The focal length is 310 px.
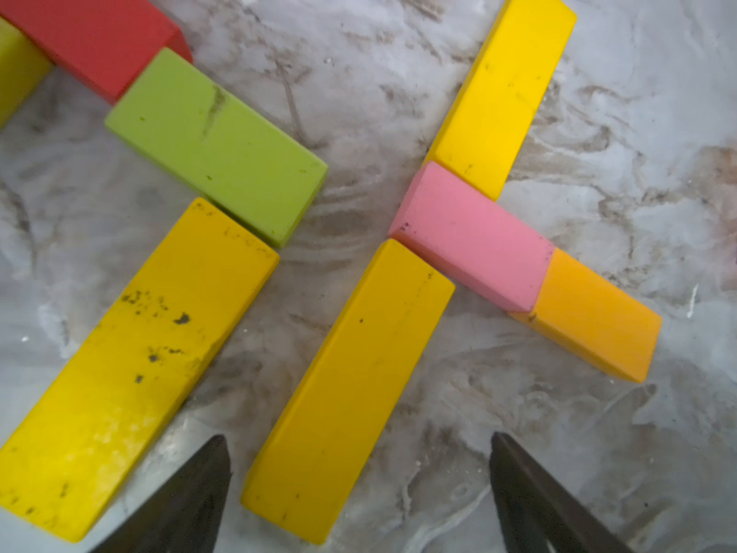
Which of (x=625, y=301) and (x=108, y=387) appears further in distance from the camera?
(x=625, y=301)

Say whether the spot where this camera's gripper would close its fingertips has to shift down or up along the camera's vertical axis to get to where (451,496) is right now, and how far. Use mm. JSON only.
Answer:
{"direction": "down", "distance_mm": 30}

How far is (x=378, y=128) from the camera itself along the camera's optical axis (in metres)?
0.12

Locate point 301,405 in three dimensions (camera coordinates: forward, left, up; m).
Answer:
(0.097, 0.021, -0.037)

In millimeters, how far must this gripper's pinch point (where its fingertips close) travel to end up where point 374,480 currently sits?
29

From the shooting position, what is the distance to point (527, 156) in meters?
0.14

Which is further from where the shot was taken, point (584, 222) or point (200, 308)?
point (584, 222)

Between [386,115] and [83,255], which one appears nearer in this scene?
[83,255]

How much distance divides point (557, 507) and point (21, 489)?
0.13 m

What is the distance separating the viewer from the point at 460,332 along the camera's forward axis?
0.13m

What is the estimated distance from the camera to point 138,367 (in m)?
0.09

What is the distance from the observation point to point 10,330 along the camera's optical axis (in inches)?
3.58

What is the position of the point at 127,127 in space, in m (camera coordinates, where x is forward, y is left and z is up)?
(0.089, 0.071, 0.041)

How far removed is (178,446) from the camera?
10.0cm

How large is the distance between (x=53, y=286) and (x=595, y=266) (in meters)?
0.21

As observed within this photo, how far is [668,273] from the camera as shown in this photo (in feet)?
0.52

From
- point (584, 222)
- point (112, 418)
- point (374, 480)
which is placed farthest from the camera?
point (584, 222)

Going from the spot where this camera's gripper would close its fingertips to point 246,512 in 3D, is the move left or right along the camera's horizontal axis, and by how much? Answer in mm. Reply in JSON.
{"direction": "left", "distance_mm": 40}

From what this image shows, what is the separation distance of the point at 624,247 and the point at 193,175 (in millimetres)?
187

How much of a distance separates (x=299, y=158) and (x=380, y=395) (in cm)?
7.8

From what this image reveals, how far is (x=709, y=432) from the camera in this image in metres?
0.16

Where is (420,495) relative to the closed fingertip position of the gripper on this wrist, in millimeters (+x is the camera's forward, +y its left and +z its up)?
(24, -21, -28)

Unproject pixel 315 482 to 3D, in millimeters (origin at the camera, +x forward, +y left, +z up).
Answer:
(96, 17, -60)

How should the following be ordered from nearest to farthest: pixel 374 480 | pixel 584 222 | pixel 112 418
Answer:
pixel 112 418 < pixel 374 480 < pixel 584 222

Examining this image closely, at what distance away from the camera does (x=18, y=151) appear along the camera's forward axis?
0.309ft

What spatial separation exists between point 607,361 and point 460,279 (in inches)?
2.70

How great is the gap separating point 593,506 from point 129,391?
185 millimetres
